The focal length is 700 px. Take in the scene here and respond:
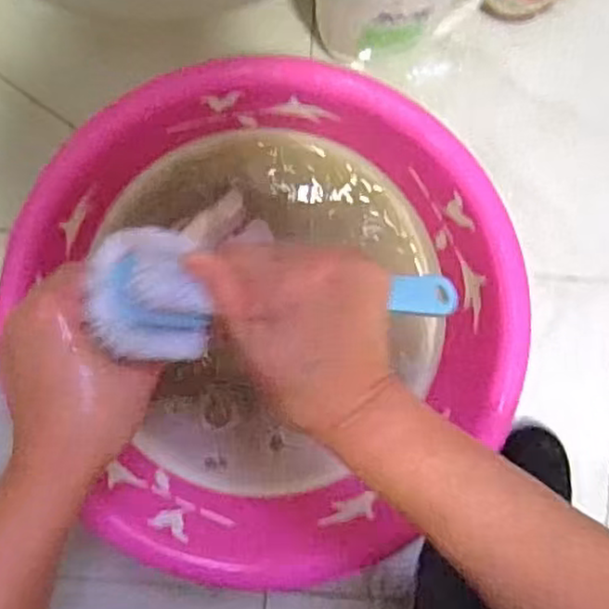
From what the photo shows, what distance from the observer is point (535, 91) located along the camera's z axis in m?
0.61

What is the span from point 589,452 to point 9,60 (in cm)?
61.5

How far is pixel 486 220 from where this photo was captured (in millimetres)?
496

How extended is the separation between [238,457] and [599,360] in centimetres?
33.2

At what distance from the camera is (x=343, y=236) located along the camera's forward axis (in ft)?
1.97

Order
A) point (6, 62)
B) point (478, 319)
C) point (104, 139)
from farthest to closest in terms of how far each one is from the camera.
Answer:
point (6, 62) > point (478, 319) > point (104, 139)

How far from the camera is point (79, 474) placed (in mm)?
327

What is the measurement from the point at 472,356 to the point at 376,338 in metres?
0.19

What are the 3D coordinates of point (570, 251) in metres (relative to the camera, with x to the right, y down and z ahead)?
(0.234, -0.048, 0.632)

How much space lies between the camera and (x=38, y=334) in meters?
0.34

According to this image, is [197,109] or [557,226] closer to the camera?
[197,109]

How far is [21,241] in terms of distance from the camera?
1.518 ft

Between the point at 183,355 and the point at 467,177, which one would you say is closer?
the point at 183,355

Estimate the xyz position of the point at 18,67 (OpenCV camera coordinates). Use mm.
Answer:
(-248, -205, 580)

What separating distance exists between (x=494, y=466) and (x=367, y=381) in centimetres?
7.0

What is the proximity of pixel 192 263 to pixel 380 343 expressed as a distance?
10.5 centimetres

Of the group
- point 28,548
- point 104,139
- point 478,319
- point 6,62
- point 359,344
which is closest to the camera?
point 28,548

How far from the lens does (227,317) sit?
0.34 m

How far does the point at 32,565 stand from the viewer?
1.022 ft

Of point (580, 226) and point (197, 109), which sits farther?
point (580, 226)

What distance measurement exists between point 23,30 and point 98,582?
494 mm

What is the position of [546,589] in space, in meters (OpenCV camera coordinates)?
(0.102, 0.121, 0.316)

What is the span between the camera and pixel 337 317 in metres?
0.35
